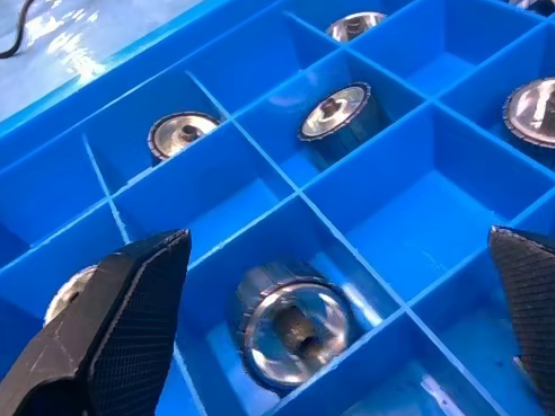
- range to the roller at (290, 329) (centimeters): 13.0
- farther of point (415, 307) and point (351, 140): point (351, 140)
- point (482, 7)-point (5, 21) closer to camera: point (482, 7)
